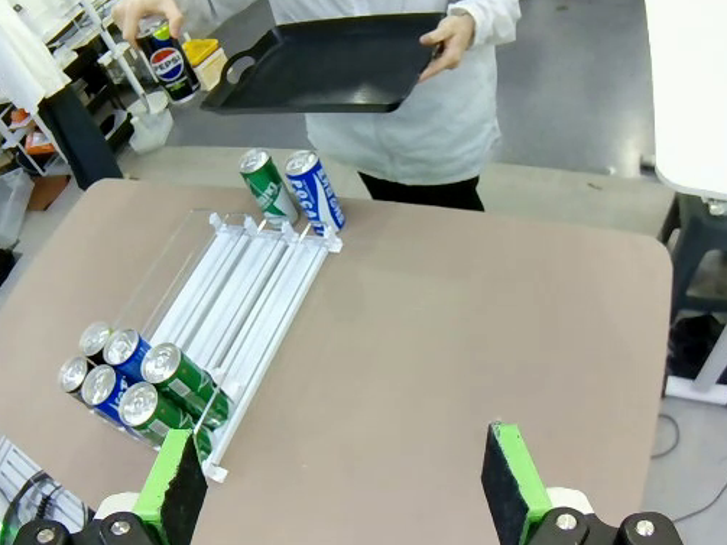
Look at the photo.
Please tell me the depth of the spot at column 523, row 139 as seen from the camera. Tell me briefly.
Approximately 216.3cm.

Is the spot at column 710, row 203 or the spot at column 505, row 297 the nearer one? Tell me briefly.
the spot at column 505, row 297

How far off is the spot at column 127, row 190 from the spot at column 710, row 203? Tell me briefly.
Around 145.1cm, point to point.

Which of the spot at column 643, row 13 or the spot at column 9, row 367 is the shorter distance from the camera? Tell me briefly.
The spot at column 9, row 367 is closer.

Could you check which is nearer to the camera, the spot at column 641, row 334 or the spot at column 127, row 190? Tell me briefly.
The spot at column 641, row 334 is in front.

